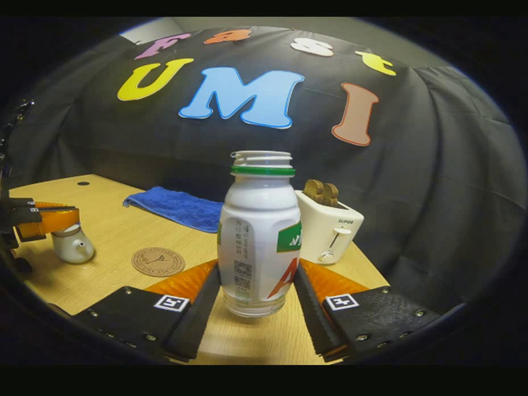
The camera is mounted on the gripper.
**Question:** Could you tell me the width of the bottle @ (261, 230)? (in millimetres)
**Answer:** 52 millimetres

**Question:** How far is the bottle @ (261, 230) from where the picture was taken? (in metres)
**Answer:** 0.102 metres

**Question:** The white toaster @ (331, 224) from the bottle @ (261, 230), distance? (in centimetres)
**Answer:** 25.6 centimetres

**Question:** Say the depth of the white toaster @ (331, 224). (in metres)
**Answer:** 0.315 metres

